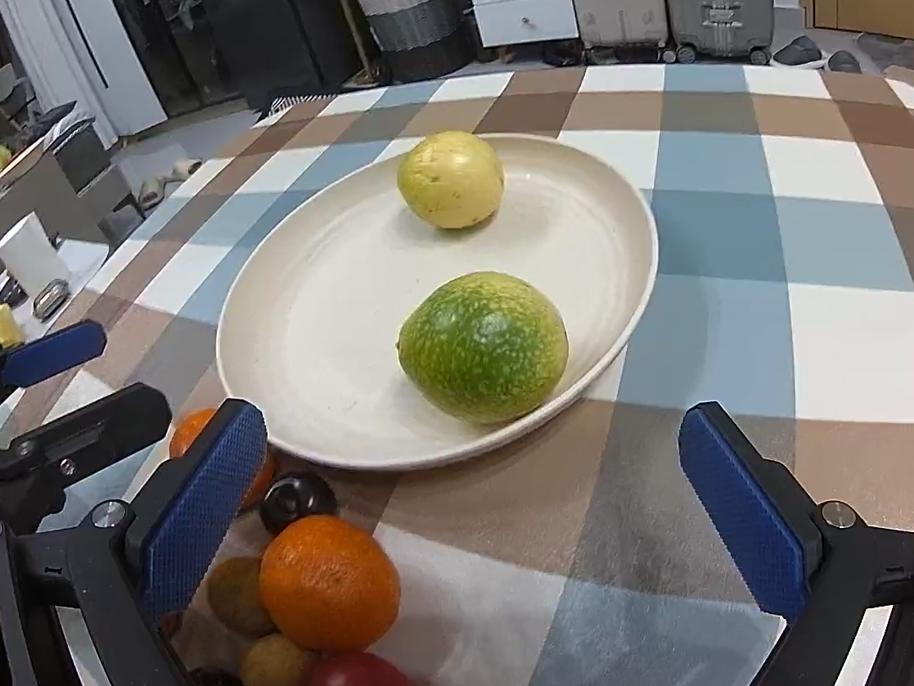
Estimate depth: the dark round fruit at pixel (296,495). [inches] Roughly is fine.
It's 6 inches away.

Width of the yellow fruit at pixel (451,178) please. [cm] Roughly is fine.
5 centimeters

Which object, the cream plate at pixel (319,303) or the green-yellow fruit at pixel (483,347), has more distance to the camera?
The cream plate is the more distant one.

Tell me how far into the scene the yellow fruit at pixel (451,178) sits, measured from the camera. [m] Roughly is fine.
I'd estimate 0.25 meters.

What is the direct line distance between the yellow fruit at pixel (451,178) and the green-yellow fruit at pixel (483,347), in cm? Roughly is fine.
roughly 12 centimeters

